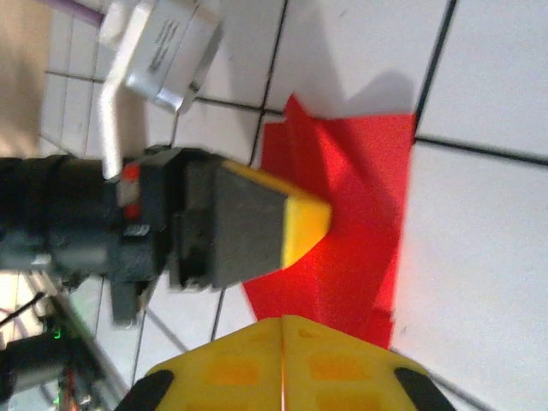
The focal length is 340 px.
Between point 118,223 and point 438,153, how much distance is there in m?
0.135

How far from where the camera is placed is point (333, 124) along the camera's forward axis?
181 mm

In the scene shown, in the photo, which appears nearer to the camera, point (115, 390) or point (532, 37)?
point (532, 37)

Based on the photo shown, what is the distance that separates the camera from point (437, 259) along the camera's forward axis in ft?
0.487

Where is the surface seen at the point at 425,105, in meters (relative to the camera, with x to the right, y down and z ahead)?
(0.068, -0.046, 0.151)

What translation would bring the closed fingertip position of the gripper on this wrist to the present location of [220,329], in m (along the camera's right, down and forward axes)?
(-0.041, 0.054, 0.154)

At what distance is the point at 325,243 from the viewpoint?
18.2cm

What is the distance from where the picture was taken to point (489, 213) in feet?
0.443

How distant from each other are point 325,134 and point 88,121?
35.4 cm

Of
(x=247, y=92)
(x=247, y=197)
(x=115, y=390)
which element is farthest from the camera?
(x=115, y=390)

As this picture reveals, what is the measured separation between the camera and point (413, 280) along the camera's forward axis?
15.6 cm

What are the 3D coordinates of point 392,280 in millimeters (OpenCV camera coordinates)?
(57, 34, 161)

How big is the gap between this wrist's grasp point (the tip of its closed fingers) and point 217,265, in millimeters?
69

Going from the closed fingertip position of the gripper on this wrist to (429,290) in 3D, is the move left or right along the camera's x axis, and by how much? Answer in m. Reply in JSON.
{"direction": "right", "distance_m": 0.068}

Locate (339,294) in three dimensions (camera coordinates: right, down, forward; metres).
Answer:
(0.034, 0.044, 0.177)

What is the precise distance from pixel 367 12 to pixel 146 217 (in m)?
0.146

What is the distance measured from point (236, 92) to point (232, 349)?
198mm

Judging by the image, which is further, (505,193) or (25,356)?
(25,356)

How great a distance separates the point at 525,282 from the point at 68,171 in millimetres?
194

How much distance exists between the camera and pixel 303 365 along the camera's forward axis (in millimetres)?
65

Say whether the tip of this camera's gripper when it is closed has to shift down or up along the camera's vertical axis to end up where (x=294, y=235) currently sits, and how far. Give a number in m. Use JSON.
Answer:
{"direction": "up", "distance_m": 0.022}

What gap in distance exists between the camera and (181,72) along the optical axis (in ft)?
0.434

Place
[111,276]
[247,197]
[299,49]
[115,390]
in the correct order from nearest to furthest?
1. [111,276]
2. [247,197]
3. [299,49]
4. [115,390]

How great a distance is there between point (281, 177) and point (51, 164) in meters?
0.119

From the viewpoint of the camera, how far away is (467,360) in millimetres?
141

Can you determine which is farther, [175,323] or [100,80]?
[100,80]

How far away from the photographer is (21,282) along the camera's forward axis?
636mm
